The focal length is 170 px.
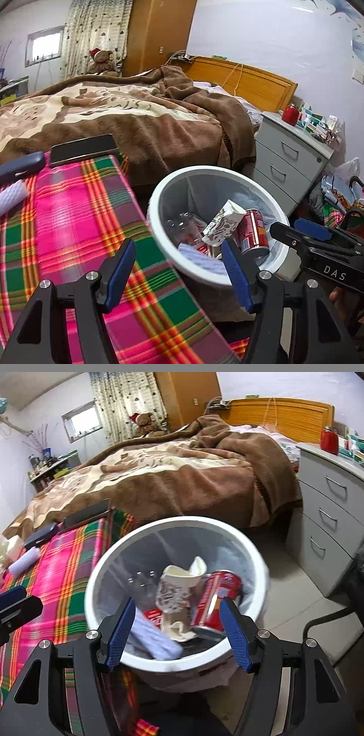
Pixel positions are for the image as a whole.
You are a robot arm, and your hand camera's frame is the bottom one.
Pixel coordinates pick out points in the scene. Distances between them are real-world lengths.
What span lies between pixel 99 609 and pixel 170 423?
8.077 feet

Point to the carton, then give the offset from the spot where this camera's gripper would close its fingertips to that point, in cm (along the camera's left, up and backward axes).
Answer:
(177,598), offset (0.2, -2.2, -10.1)

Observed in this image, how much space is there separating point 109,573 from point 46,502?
978 millimetres

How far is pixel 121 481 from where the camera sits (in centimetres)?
59.3

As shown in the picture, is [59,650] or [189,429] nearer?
[59,650]

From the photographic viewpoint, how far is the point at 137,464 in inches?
31.76

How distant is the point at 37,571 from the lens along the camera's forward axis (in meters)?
0.28

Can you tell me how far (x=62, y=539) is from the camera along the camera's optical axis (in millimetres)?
346

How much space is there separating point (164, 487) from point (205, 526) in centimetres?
37.2

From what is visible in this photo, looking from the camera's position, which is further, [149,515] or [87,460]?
[87,460]

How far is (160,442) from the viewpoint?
124.1cm

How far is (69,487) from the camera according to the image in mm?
924

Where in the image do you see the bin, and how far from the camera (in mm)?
[102, 573], 242 mm

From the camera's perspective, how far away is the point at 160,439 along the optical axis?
122.5 centimetres

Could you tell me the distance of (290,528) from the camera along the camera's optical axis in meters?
0.72

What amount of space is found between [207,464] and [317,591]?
2.476 ft

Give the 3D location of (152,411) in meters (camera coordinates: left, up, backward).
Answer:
(0.378, 2.000, -1.785)

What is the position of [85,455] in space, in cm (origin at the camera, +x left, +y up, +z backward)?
(142.2, 149.8, -198.9)

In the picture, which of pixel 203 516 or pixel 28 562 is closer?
pixel 28 562

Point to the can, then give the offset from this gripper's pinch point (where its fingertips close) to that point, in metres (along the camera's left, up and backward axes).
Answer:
[213, 596], offset (-0.042, -0.011, -0.073)
